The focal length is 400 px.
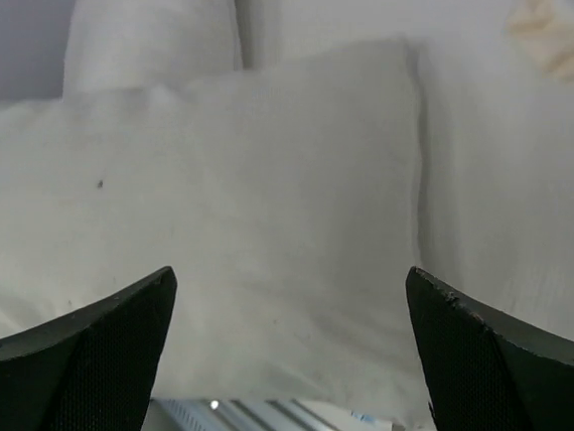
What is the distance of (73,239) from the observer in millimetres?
302

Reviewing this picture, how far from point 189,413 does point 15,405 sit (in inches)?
21.79

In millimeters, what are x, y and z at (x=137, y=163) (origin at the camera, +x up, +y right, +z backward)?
(40, -116, -310)

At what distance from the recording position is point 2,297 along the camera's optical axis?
304 millimetres

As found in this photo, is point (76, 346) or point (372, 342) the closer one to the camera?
point (76, 346)

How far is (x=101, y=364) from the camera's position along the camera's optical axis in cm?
9.1

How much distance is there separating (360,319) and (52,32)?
0.80m

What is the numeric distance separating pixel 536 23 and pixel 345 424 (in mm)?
394

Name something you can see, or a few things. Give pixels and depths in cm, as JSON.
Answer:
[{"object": "pillowcase", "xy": [270, 195], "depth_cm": 29.0}]

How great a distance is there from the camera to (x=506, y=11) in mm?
335

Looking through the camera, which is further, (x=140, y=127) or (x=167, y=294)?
(x=140, y=127)

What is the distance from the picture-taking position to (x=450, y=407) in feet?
0.34

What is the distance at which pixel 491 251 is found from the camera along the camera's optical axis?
0.31 meters

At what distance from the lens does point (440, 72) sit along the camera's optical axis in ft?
1.22

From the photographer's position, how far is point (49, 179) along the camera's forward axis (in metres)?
0.32

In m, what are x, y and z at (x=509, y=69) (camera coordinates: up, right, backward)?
(0.124, 0.189, -0.327)

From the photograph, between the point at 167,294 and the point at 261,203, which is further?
the point at 261,203
